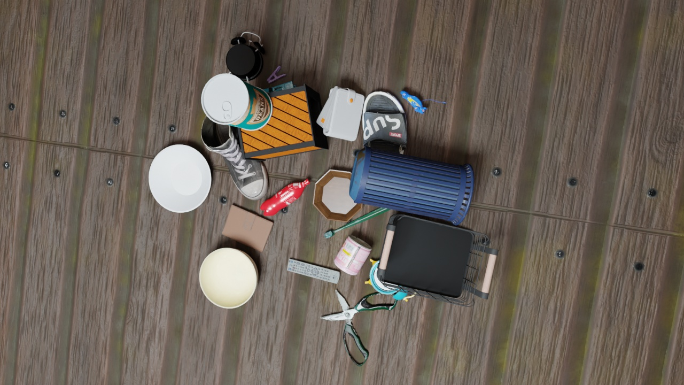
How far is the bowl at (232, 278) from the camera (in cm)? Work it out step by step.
Edges: (228, 247), (228, 309)
Actual size across the view ≈ 15.6 cm
Size in the image = 309 - 247 = 62 px
Focal length ≈ 490 px
Depth = focal length · actual size / size in the image = 490 · 15.6 / 62 = 123.3 cm
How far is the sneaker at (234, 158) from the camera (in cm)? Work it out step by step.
Edges: (205, 117), (264, 195)
Actual size across the view ≈ 24.1 cm
Size in the image = √((264 - 205)² + (195 - 117)²) = 98 px
Depth = focal length · actual size / size in the image = 490 · 24.1 / 98 = 120.5 cm
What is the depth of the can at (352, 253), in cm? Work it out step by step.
Edges: (362, 239), (343, 272)
Actual size across the view ≈ 8.9 cm
Size in the image = √((362 - 343)² + (272 - 239)²) = 38 px
Depth = focal length · actual size / size in the image = 490 · 8.9 / 38 = 114.8 cm
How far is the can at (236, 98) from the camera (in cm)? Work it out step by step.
Edges: (200, 102), (271, 102)
Actual size across the view ≈ 15.0 cm
Size in the image = 271 - 200 = 71 px
Depth = focal length · actual size / size in the image = 490 · 15.0 / 71 = 103.5 cm
